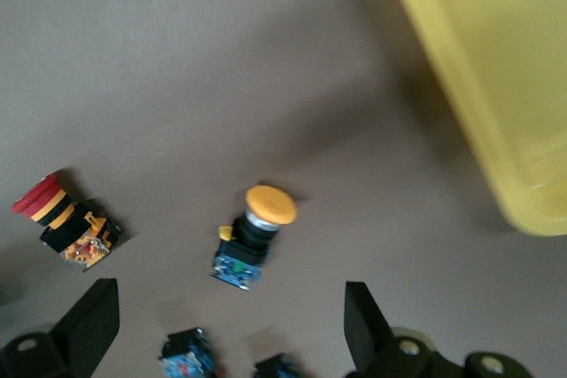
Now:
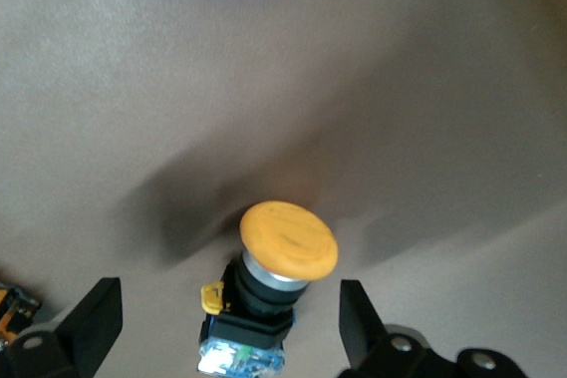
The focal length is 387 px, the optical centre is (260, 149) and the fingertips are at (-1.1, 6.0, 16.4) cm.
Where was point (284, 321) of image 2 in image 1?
[264, 250]
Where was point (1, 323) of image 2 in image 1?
[103, 235]
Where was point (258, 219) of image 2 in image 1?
[256, 192]
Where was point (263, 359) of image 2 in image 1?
[249, 272]
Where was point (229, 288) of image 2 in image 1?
[235, 229]
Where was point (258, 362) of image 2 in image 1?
[246, 274]
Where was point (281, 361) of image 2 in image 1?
[259, 275]
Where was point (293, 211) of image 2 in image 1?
[274, 191]
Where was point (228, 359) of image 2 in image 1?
[229, 270]
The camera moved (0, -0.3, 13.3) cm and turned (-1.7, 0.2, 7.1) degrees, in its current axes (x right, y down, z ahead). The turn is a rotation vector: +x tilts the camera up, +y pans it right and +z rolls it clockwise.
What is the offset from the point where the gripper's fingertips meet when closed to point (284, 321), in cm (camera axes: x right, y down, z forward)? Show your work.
In image 1: (264, 250)
Lens distortion: small
Without the rotation = (264, 250) rotated by (1.7, -0.2, -7.1) degrees = (274, 237)
Shift in y = 237 - 321 = -84 px
Pixels from centre = 237 - 149 = 88 px
Depth = (focal length * move down - pixels from centre * move ahead) / shift = (387 * (-0.3) - 88 * 13.3) / (-84) = (-116.1 - 1170.4) / (-84) = -1286.5 / (-84) = 15.3 cm
Right of the camera = (x - centre x) * depth / focal length = (284 - 260) * 15.3 / 387 = 0.9 cm
Down from the camera = (y - centre y) * depth / focal length = (321 - 149) * 15.3 / 387 = 6.8 cm
From the fingertips = (right, down, depth) - fingertips = (0.9, 6.8, 15.3) - (-1.1, 6.0, 16.4) = (2.0, 0.8, -1.1) cm
Between the fingers? maybe
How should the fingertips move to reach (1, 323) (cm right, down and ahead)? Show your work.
In image 1: (103, 235)
Lens distortion: small
Without the rotation = (103, 235) rotated by (1.7, -0.2, -7.1) degrees = (114, 242)
Shift in x = 114 - 1 = 113 px
Pixels from centre = 114 - 260 = -146 px
Depth = (focal length * move right - pixels from centre * move ahead) / shift = (387 * 0 - (-146) * 13.3) / 113 = (0 - (-1941.8)) / 113 = 1941.8 / 113 = 17.2 cm
Right of the camera ~ -11.7 cm
Down from the camera ~ 7.9 cm
From the fingertips = (right, down, depth) - fingertips = (-11.7, 7.9, 17.2) - (-1.1, 6.0, 16.4) = (-10.6, 1.9, 0.8) cm
Between the fingers? no
